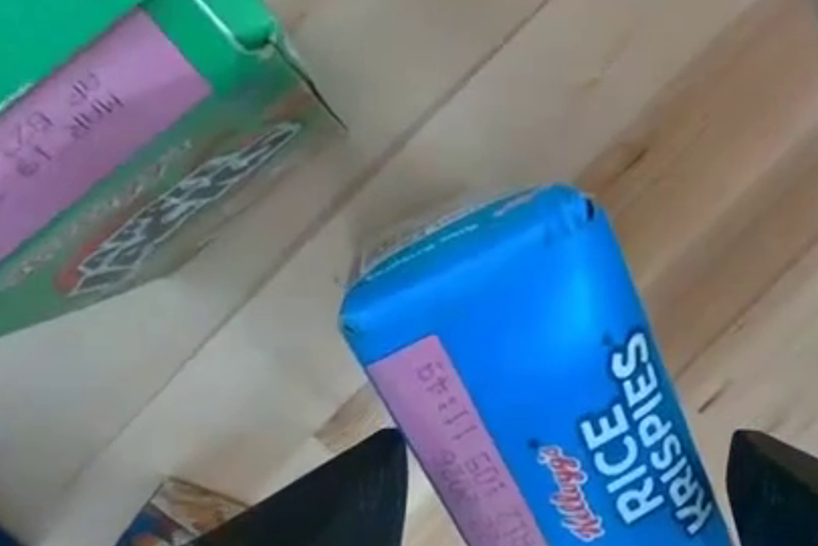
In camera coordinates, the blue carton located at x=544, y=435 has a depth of 4 inches.
